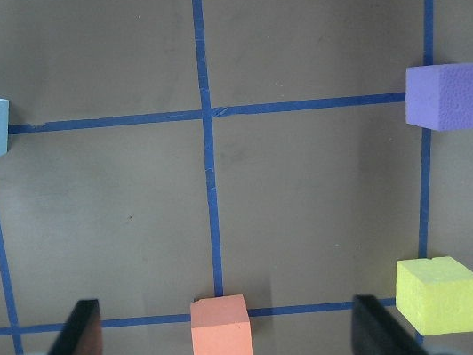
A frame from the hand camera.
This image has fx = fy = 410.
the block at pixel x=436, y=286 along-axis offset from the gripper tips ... 24.9 cm.
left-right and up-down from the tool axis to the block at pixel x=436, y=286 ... Right 23.5 cm, then down 10.2 cm.
